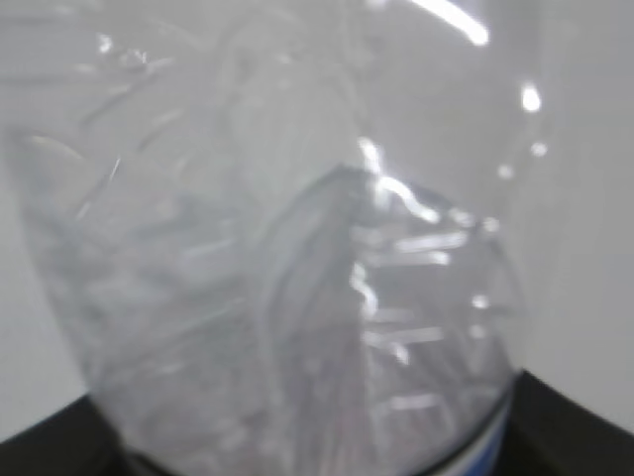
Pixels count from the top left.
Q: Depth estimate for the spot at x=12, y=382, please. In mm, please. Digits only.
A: 181
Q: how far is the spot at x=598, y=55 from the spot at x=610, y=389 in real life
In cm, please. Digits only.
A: 17.3
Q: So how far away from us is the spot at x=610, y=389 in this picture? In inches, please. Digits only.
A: 8.5
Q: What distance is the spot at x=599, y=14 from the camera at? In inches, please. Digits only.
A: 10.7
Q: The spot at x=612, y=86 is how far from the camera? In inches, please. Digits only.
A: 10.2
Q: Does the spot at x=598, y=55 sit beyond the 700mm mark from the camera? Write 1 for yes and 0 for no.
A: 0
